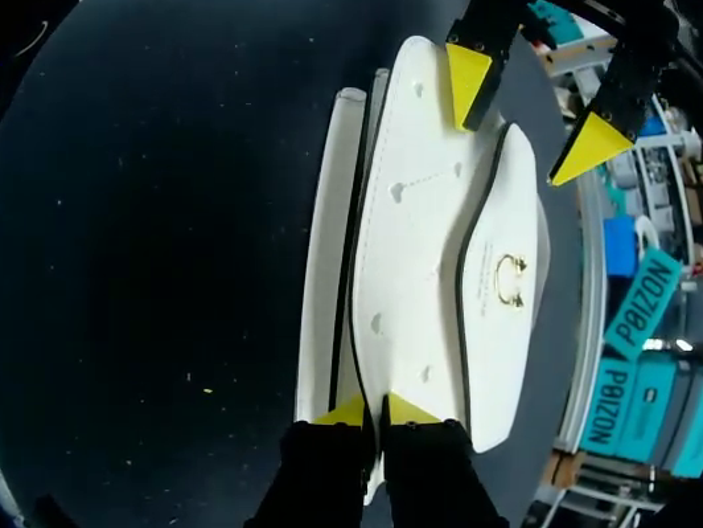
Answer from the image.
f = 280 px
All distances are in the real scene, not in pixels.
The direct distance between point (177, 356) and point (180, 451) works out to 4.6 centimeters.
The camera sees point (180, 451) at a depth of 8.6 centimeters.
From the lens, point (583, 413) is about 57.8 centimeters away.
Along the camera's viewing axis, point (395, 228) is 10.1 centimeters out.
The distance of point (185, 347) from point (395, 228) is about 9.5 centimeters.
Point (241, 225) is at a depth of 11.1 centimeters.
Relative to the camera, point (177, 356) sits at a depth of 9.4 centimeters.
From the lens, point (185, 347) is about 9.6 centimeters away.
